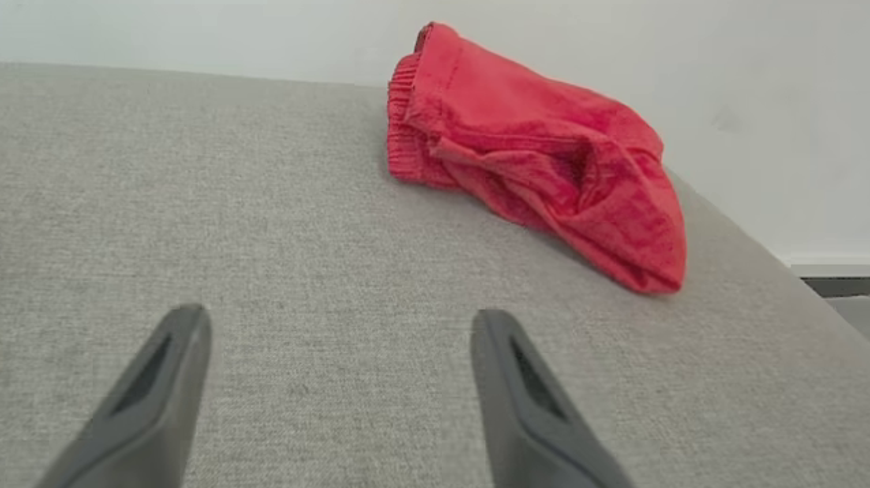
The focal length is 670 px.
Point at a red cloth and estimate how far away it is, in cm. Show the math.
Position in the image: (509, 135)
Edge pixels: (390, 84), (682, 223)
Apparent size = √((682 - 390)² + (223 - 84)²) = 323 px
Actual size ≈ 15.0 cm
Depth = focal length × actual size / apparent size = 670 × 15.0 / 323 = 31.1 cm
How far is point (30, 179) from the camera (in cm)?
27.8
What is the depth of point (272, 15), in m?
0.60
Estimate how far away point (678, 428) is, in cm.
23.0
